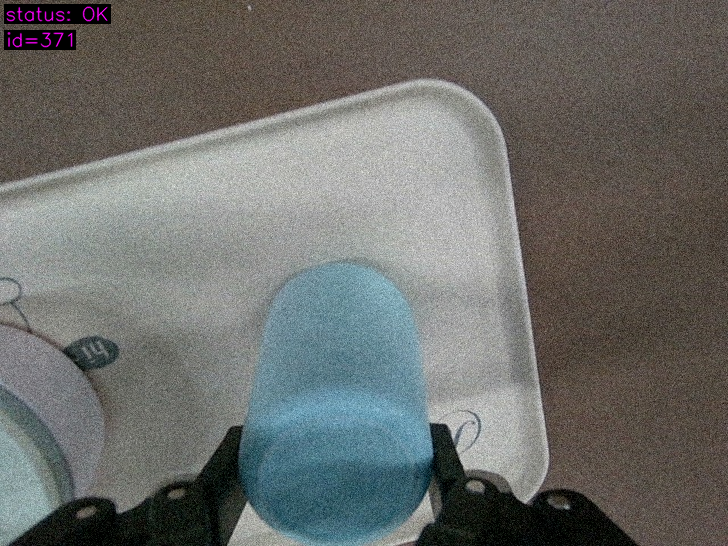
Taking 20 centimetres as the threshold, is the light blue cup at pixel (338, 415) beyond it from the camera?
no
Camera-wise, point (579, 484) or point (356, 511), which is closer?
point (356, 511)
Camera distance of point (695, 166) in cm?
19.9
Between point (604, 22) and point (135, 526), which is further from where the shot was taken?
point (604, 22)
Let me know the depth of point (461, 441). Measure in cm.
23.0
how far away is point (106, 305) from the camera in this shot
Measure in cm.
19.5
